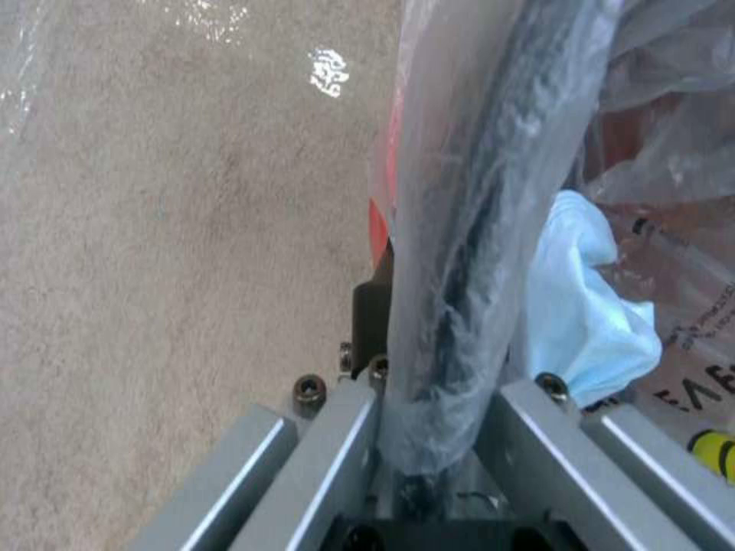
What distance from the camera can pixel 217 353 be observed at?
42.6 cm

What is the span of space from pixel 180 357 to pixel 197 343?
0.02 metres

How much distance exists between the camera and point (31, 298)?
1.284 ft

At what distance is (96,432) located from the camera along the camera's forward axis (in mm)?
388

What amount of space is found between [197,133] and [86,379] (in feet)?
0.77

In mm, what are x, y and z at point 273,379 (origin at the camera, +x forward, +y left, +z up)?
(431, 106, -92)

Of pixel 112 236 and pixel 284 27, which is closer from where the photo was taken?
pixel 112 236

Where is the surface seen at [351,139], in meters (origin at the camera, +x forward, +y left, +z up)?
(0.461, 0.017, 0.125)

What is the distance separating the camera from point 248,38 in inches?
18.04

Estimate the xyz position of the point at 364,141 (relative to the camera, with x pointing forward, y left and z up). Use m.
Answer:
(0.462, 0.000, 0.124)

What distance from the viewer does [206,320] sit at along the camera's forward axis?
0.43 m

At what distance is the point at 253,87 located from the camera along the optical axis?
45.4 cm

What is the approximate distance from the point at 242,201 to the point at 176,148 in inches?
3.46

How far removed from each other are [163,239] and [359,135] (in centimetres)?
24.7

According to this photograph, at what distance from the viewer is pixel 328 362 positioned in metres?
0.44

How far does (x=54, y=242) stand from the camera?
39.9 cm

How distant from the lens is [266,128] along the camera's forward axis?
0.45 meters

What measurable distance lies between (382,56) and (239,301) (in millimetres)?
290

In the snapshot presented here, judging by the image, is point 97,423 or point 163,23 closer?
point 97,423

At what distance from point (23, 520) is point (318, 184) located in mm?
401

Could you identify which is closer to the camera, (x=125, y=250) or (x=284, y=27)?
(x=125, y=250)
